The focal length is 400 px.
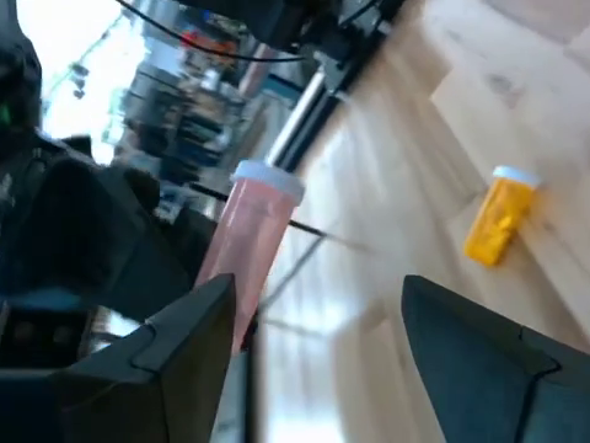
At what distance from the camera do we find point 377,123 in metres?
0.48

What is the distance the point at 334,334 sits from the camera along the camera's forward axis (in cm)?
41.4

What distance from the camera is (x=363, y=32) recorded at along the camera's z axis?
548 millimetres

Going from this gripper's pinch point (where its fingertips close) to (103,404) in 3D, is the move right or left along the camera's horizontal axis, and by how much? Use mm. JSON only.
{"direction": "left", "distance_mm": 29}

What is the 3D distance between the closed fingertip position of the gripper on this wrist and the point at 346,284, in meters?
0.32

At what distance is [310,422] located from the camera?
39.9 centimetres

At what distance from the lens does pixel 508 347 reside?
0.220ft

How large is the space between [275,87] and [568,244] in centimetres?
163.9

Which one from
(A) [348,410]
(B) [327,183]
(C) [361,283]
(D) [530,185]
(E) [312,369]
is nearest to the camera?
(D) [530,185]

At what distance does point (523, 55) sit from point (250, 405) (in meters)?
0.51

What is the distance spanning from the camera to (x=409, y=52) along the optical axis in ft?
1.54

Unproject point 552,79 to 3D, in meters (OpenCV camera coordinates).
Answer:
(0.176, -0.097, 0.272)

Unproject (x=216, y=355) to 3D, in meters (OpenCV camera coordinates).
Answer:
(-0.017, 0.029, 0.085)

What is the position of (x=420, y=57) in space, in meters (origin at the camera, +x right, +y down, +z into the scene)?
(0.139, -0.181, 0.441)

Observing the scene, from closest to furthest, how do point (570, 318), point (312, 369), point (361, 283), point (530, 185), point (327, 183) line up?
point (570, 318) → point (530, 185) → point (361, 283) → point (312, 369) → point (327, 183)

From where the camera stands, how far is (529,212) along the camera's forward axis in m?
0.26

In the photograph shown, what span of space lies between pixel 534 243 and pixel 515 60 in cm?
15.3

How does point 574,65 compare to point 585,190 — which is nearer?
point 585,190

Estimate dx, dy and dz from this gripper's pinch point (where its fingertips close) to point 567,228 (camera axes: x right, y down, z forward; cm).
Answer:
(14.8, -1.6, 12.0)

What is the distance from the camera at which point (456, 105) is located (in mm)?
356

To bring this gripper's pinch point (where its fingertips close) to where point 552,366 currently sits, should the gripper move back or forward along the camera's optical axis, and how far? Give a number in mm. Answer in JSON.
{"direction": "back", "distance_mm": 48}

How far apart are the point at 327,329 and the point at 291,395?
0.09m

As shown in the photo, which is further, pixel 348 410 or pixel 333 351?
pixel 333 351

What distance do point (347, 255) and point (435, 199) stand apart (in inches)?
5.31

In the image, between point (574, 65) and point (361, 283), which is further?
point (361, 283)

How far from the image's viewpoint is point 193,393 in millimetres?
71

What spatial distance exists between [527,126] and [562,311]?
0.13 m
